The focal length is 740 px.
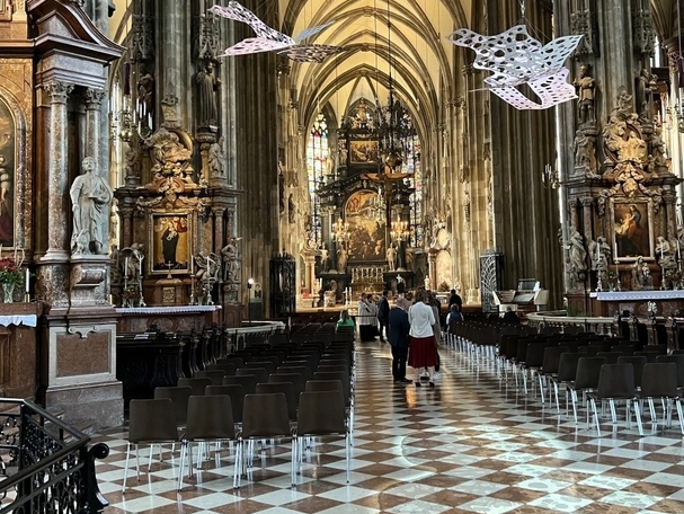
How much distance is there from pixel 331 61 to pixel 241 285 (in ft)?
124

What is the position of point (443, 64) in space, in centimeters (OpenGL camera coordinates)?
(613, 1162, -4436)

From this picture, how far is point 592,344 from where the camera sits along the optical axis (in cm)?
969

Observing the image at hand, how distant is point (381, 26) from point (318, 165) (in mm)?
15616

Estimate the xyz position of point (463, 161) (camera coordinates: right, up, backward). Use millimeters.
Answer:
(6656, 5209, -40179)

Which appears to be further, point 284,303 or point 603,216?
point 284,303

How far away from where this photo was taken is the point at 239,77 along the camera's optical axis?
84.5 feet

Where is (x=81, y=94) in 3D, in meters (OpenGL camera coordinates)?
(-3.31, 2.09, -9.75)

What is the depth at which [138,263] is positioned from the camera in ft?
57.2

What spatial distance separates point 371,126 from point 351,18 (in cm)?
1596

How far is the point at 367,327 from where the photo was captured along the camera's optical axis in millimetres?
26063

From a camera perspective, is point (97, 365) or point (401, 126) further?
point (401, 126)

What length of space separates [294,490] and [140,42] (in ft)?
49.6

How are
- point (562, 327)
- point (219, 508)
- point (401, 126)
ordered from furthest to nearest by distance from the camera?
point (401, 126) → point (562, 327) → point (219, 508)

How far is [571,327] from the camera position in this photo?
15.9 m

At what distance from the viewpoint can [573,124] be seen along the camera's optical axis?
19.4 metres

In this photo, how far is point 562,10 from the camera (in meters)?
20.3

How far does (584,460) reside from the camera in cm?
681

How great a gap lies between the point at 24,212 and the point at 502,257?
2276 centimetres

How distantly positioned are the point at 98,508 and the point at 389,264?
177 ft

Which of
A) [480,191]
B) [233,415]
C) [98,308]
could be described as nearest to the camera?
[233,415]

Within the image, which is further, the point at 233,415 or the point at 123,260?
the point at 123,260

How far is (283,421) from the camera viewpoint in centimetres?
640
